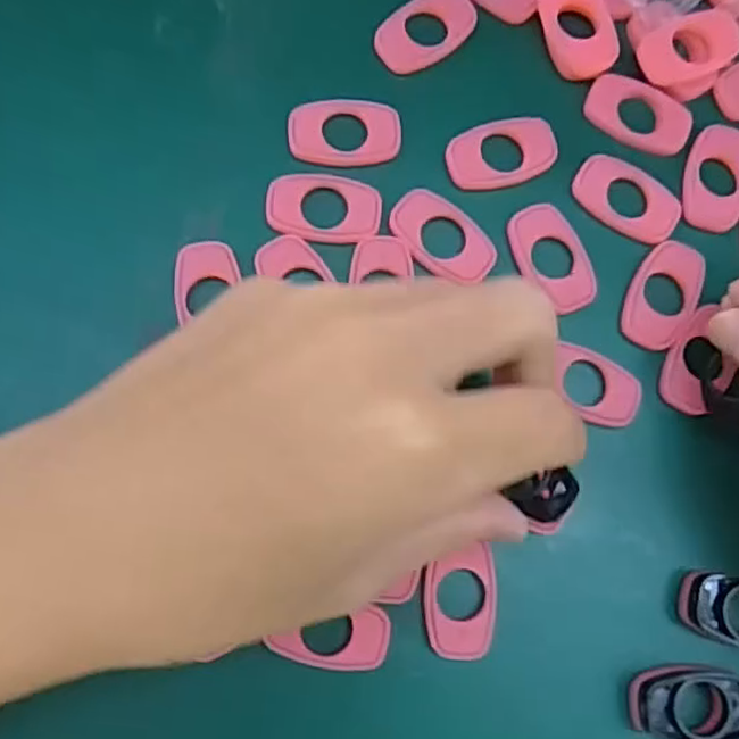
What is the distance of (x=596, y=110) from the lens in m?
0.23

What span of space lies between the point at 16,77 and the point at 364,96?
1.685ft

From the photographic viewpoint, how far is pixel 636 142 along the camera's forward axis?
0.751 ft

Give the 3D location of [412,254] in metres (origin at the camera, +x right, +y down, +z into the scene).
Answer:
(0.012, -0.032, 0.214)

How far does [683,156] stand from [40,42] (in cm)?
58.6

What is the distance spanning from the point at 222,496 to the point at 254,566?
0.044 ft

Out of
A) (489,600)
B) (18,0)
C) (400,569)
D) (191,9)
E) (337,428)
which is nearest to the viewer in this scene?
(337,428)

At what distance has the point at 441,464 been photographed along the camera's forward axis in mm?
133

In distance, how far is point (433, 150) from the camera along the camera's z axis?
0.22 metres

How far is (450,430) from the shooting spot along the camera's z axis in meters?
0.13

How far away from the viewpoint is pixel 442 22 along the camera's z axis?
0.23 m

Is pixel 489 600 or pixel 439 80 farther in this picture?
pixel 439 80

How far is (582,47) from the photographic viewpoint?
227 millimetres

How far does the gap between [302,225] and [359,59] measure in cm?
5.6

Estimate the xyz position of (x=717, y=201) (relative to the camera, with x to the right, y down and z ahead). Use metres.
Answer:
(0.104, -0.050, 0.227)

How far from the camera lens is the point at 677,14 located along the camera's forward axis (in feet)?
0.76

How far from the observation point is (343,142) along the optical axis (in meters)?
0.22

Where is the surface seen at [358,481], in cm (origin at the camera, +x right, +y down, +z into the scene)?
(-0.2, 1.9, 12.8)

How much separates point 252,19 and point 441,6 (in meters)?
0.06

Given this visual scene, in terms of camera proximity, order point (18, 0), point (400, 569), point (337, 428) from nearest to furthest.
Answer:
1. point (337, 428)
2. point (400, 569)
3. point (18, 0)

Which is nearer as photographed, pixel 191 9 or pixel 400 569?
pixel 400 569

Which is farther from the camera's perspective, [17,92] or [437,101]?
[17,92]

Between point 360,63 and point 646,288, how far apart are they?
0.11 m
